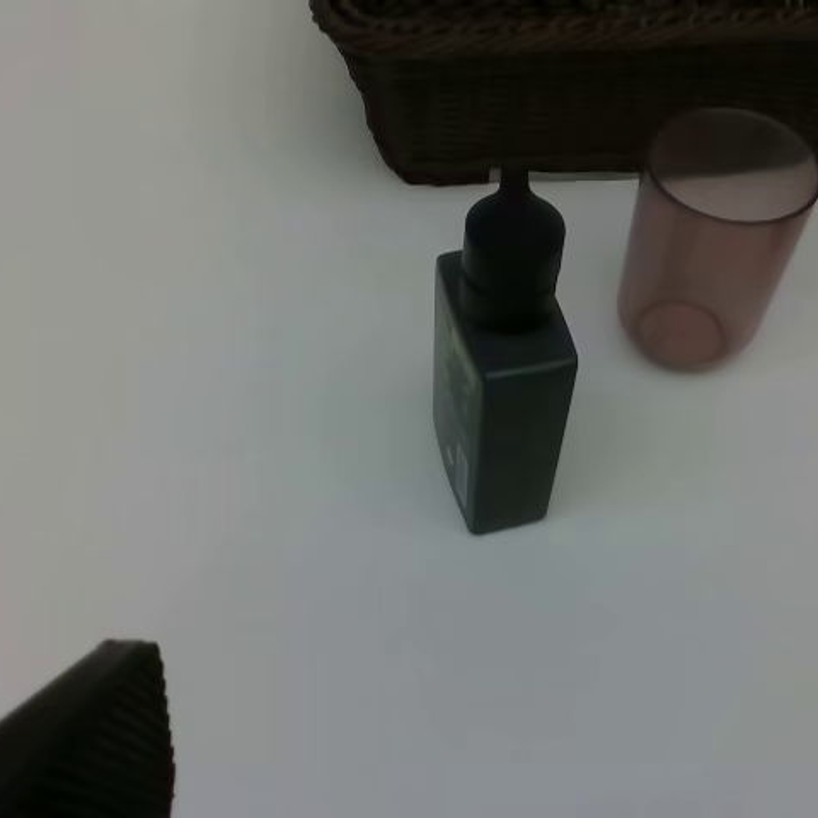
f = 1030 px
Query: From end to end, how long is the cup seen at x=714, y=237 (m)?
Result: 0.112 meters.
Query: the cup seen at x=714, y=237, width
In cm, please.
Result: 6.5 centimeters.
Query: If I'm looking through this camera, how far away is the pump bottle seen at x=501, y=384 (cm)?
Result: 33.5 centimeters.
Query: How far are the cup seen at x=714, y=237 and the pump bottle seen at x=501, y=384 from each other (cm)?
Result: 11.3 centimeters.
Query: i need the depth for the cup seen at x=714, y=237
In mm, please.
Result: 390 millimeters.
